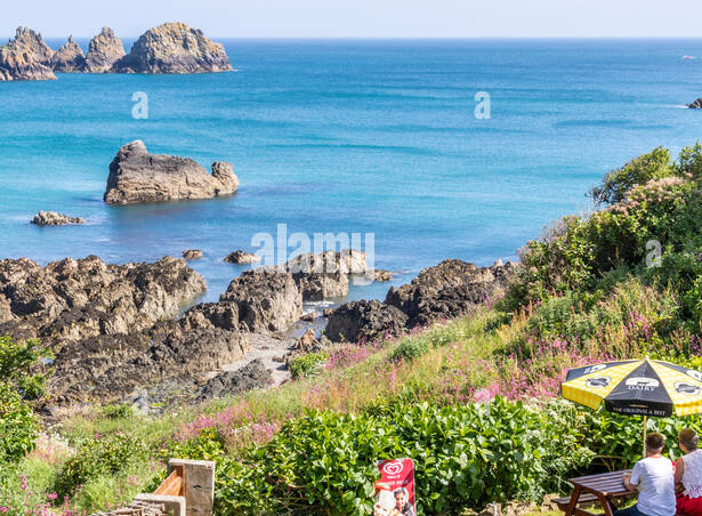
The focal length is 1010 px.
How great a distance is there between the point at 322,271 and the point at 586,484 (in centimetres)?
3184

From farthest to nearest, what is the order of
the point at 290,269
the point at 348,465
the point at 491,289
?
the point at 290,269, the point at 491,289, the point at 348,465

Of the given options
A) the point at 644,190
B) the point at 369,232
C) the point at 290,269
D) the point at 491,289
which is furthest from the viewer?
the point at 369,232

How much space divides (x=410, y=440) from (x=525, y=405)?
1682 millimetres

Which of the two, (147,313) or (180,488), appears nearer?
(180,488)

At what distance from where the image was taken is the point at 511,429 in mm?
11893

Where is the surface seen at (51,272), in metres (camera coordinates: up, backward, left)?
(-0.56, -38.79, 11.66)

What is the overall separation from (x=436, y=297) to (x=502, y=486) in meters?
23.2

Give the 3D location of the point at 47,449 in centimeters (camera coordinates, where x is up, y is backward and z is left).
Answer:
(-327, -1690, 520)

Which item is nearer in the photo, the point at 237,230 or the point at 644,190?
the point at 644,190

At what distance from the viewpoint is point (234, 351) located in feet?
104

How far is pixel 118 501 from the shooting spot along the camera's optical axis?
38.5ft

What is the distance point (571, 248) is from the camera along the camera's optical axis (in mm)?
24876

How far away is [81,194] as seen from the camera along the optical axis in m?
71.1

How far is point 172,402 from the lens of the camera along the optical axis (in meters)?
26.7

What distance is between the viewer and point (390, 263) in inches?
1930

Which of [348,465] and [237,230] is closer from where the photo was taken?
[348,465]

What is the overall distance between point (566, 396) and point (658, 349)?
4.70 m

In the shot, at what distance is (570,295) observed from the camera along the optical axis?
22.4 metres

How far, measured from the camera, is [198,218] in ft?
203

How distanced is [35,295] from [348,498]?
26981 mm

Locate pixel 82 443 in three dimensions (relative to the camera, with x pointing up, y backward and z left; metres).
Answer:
(-3.18, -16.96, 4.61)

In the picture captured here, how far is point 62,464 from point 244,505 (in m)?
4.26
